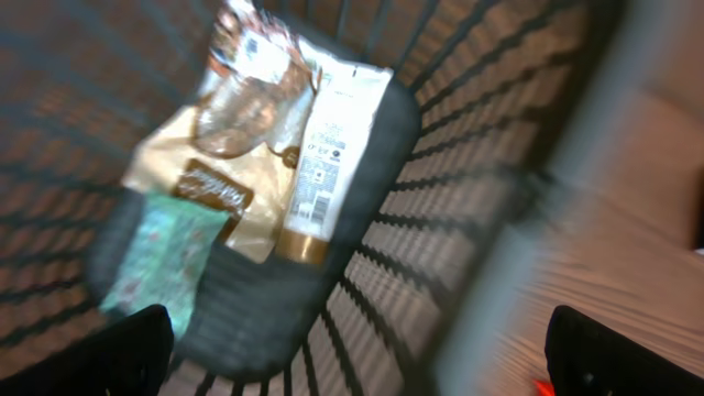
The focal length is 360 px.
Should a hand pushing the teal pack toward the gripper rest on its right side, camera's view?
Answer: no
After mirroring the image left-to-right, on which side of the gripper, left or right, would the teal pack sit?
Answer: right
